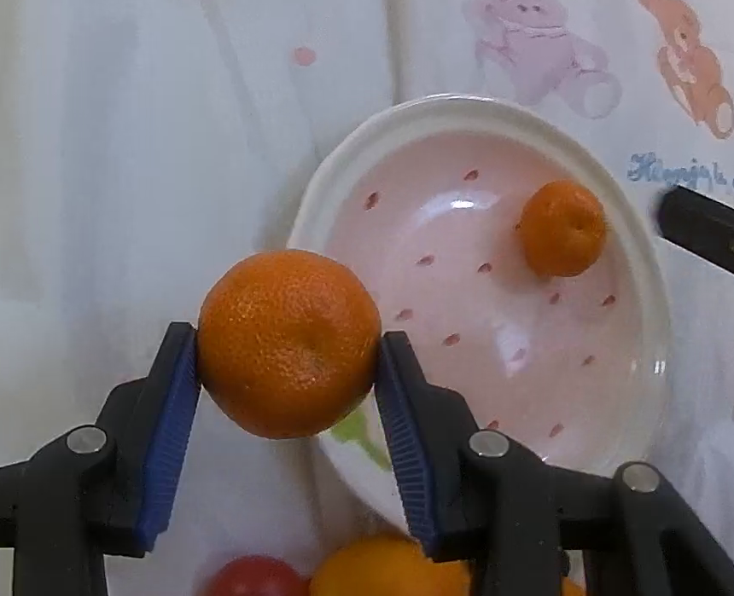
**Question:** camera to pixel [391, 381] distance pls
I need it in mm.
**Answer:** 108 mm

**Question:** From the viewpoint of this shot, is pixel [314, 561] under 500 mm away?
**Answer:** yep

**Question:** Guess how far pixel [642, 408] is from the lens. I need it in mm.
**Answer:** 233 mm

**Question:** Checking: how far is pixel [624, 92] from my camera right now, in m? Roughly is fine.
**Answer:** 0.29 m

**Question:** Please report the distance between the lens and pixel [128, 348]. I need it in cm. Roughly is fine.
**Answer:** 16 cm

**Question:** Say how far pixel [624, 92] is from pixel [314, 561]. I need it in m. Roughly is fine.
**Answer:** 0.31 m

